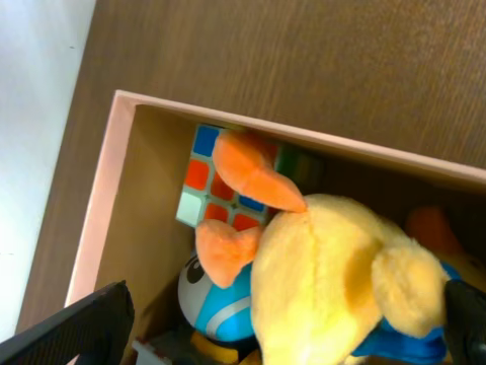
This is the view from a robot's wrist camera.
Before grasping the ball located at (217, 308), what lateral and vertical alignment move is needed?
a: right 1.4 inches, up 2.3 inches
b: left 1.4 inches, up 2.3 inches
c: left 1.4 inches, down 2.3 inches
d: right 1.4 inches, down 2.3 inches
c

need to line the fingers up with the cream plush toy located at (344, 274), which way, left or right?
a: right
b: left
a

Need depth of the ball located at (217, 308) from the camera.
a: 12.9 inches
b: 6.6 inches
b

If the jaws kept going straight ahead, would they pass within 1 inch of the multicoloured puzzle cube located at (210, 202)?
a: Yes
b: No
b

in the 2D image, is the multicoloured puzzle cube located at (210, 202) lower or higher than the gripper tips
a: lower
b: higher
b

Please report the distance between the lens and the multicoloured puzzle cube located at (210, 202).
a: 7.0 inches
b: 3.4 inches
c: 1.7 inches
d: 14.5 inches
a

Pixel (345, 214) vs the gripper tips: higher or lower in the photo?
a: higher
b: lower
a

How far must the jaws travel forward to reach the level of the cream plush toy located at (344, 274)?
0.6 inches.

